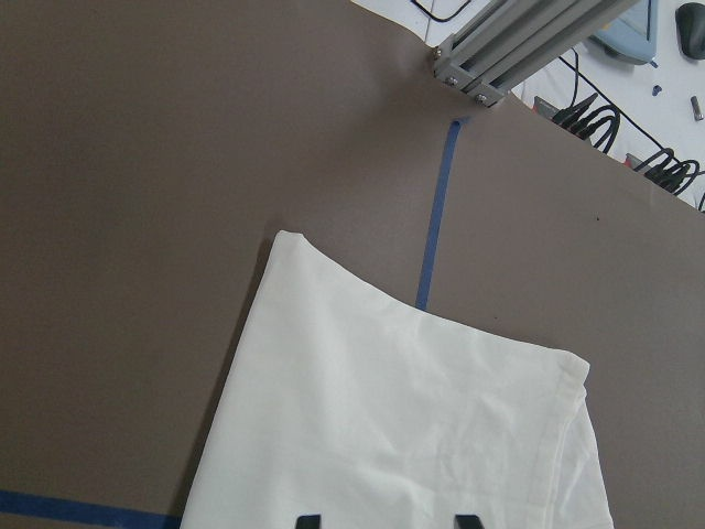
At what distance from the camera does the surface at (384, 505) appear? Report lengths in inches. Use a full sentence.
The camera is separated from the surface at (384, 505) by 13.7 inches.

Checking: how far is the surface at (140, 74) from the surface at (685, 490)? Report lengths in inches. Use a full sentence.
The real-world distance between the surface at (140, 74) and the surface at (685, 490) is approximately 23.8 inches.

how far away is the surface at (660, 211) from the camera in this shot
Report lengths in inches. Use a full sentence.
Seen from the camera, the surface at (660, 211) lies at a depth of 22.4 inches.

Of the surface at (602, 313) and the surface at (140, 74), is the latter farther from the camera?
no

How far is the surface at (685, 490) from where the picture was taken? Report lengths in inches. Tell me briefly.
The depth of the surface at (685, 490) is 19.7 inches.

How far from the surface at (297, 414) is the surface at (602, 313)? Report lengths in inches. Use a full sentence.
A string stretched from the surface at (602, 313) to the surface at (297, 414) would measure 12.7 inches.

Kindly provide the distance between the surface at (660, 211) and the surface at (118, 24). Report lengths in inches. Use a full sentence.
In the real scene, the surface at (660, 211) and the surface at (118, 24) are separated by 21.9 inches, point to point.

